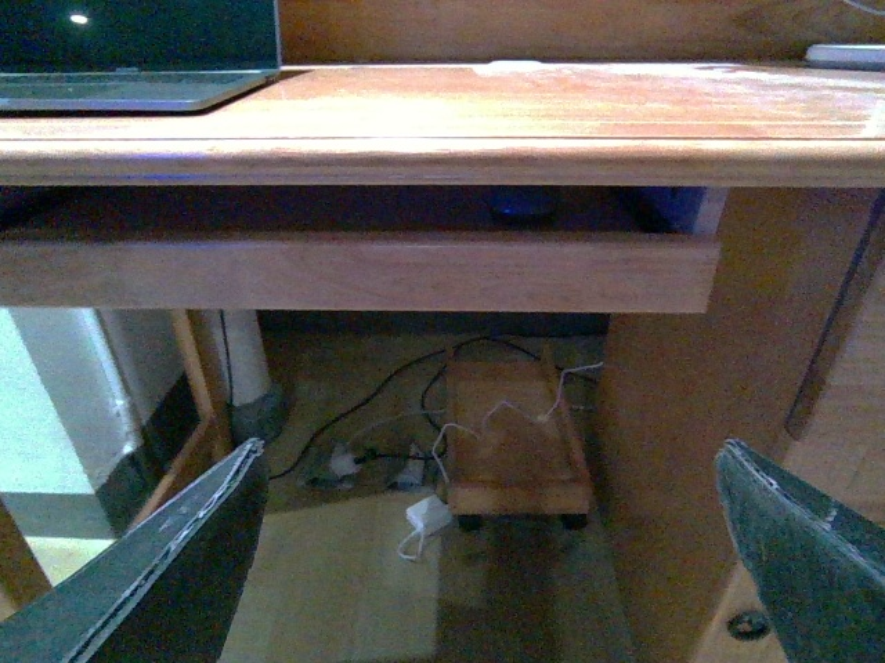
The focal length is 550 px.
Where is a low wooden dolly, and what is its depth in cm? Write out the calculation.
Pixel: (512, 428)
Opposite edges: (441, 432), (580, 434)
Size in the image = √((580 - 441)² + (434 - 432)²) = 139 px
Real size ≈ 25.2 cm
Depth = focal length × real size / size in the image = 550 × 25.2 / 139 = 99.7 cm
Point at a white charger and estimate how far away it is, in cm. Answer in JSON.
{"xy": [425, 517], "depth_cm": 96.3}
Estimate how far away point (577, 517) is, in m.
0.955
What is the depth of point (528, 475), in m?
0.938
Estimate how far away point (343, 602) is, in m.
0.872
